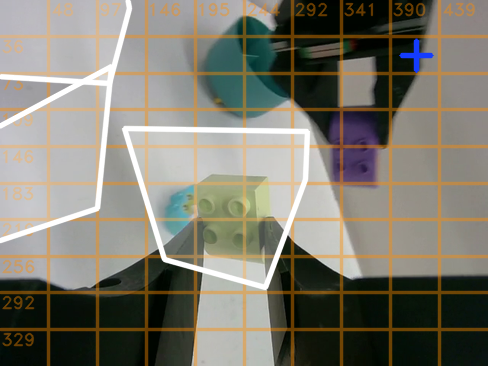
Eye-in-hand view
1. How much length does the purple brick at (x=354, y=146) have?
5.6 cm.
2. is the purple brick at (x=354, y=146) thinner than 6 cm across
Yes.
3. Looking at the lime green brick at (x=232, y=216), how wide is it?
2.9 cm.
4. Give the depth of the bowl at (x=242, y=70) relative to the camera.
44.1 cm.
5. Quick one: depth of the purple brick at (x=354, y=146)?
20.9 cm.
